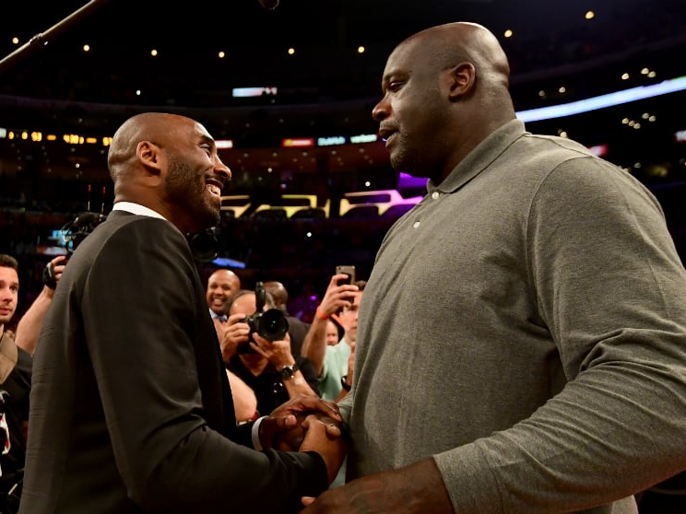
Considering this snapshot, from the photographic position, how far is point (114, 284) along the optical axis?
1.51m

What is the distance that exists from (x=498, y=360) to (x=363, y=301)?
1.41 ft

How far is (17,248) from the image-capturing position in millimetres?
22608

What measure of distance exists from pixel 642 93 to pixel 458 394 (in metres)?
20.9

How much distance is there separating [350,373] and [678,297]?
123 inches

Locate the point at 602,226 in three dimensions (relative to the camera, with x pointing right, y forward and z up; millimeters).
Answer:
(390, 1073, 46)

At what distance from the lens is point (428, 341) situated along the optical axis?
125 centimetres

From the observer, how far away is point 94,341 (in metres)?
1.48

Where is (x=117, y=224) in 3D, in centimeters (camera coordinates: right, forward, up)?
(-51, 163, 7)

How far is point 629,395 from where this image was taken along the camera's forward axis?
0.95m

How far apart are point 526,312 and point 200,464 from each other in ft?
2.26

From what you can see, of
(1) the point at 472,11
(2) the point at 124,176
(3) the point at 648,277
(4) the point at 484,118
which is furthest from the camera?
(1) the point at 472,11

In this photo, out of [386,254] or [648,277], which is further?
[386,254]

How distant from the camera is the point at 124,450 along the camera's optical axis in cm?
140

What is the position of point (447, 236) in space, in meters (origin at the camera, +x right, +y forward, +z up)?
(0.19, 1.31, 0.04)

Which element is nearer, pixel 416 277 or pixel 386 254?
pixel 416 277

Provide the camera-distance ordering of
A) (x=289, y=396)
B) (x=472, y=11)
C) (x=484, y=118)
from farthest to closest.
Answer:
(x=472, y=11)
(x=289, y=396)
(x=484, y=118)

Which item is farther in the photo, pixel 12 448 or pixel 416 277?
pixel 12 448

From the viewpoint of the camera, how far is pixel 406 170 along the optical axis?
5.25 feet

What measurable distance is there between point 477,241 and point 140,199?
103cm

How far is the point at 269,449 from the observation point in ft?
5.08

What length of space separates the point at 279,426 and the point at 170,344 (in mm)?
311

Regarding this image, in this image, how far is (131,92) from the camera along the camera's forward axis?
26.1m
